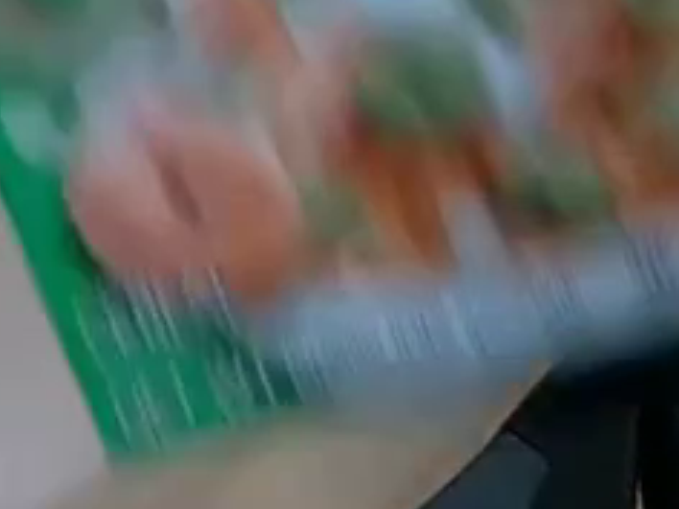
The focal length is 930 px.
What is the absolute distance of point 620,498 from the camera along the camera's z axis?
0.061 meters

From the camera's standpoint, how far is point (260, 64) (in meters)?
0.095

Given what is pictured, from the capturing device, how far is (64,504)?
13.1 cm

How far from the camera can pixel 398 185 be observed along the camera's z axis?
92 millimetres

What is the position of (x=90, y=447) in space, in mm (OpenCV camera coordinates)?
(-30, 24, 127)

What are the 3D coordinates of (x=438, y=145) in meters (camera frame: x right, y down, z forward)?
(0.010, -0.011, 0.090)

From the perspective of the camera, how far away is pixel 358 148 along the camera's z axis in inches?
3.65

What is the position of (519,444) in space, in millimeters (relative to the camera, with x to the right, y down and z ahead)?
(14, 14, 70)

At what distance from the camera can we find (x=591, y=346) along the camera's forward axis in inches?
3.48

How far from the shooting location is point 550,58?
0.086 meters

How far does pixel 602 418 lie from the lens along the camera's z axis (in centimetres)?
7.4

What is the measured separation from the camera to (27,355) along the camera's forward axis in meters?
0.124
